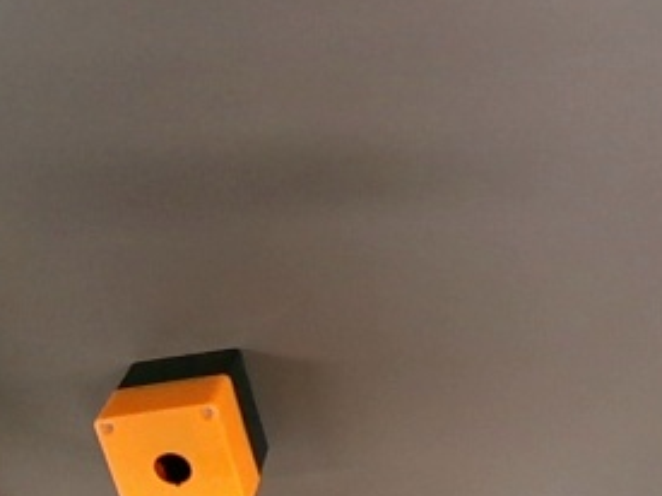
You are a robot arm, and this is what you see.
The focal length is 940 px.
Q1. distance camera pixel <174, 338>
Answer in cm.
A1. 59.4 cm.

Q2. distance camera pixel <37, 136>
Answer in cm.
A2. 55.2 cm.

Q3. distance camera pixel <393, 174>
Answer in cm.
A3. 53.2 cm.

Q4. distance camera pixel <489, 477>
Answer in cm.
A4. 60.7 cm.

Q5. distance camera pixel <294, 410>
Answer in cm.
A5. 60.4 cm.

